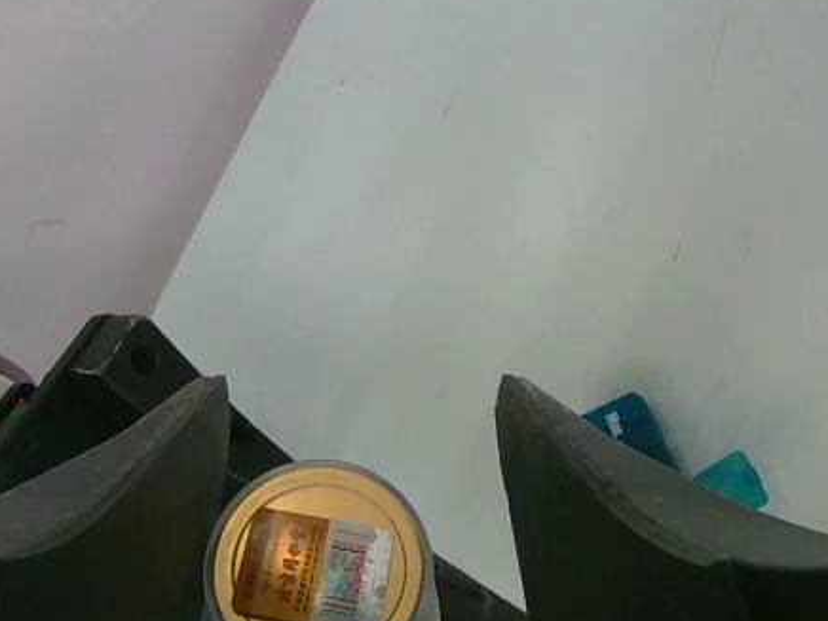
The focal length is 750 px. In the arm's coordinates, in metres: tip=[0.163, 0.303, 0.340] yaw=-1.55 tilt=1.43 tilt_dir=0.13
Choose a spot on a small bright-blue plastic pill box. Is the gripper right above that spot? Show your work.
Small bright-blue plastic pill box: pixel (633, 422)
Spot straight below the gripper: (748, 588)
Error right in the image: about -0.034 m
Error up in the image: about 0.090 m
Image right, in the arm's axes = (cos(yaw), sin(yaw)) = (cos(-1.55), sin(-1.55)) = (0.021, -1.000)
Image up, in the arm's axes = (-sin(yaw), cos(yaw)) = (1.000, 0.021)
Move = error right * image right + error up * image up = -0.034 * (0.021, -1.000) + 0.090 * (1.000, 0.021) = (0.089, 0.036) m
New position = tip + move = (0.163, 0.303) + (0.089, 0.036) = (0.252, 0.339) m
Length of the move = sqrt(0.089^2 + 0.036^2) = 0.096 m
Lined up (within 0.02 m)? 0.096 >= 0.02, so no
